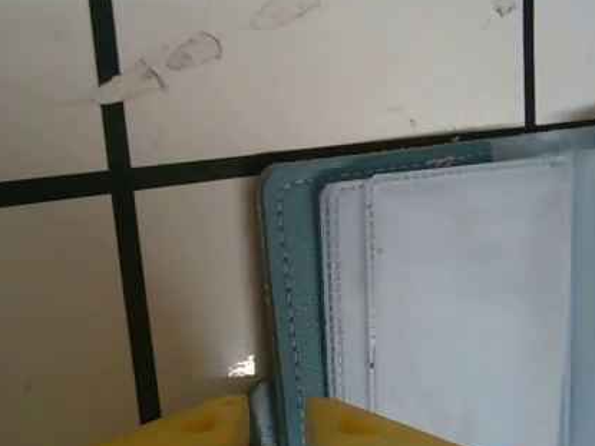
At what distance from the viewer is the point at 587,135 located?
0.140m

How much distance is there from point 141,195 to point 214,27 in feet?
0.106

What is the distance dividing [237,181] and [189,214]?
11 millimetres

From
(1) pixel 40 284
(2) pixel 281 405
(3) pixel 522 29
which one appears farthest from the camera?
(3) pixel 522 29

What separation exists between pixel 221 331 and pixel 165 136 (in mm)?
38

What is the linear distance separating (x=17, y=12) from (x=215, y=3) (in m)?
0.033

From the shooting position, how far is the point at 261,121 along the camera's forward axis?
0.106m

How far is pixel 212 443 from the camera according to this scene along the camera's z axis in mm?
73

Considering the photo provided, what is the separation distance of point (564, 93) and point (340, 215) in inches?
2.97

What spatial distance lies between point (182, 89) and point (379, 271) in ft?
0.172

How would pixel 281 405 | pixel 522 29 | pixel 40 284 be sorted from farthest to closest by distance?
1. pixel 522 29
2. pixel 281 405
3. pixel 40 284

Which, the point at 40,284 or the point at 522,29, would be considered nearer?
the point at 40,284

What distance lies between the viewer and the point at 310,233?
0.109m

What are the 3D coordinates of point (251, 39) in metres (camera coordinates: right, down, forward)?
(-0.008, -0.034, 0.103)

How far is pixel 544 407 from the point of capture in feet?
0.461

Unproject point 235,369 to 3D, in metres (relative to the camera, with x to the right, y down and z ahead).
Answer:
(-0.012, 0.028, 0.110)

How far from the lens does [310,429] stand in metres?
0.081

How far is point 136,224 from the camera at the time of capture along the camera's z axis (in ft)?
0.318

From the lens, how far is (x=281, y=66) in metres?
0.107

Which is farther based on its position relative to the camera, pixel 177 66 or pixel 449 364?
pixel 449 364

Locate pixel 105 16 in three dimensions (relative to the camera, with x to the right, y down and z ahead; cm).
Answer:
(-3.1, -3.4, 9.0)

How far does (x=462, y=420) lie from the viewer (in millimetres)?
130

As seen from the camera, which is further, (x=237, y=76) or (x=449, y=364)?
(x=449, y=364)
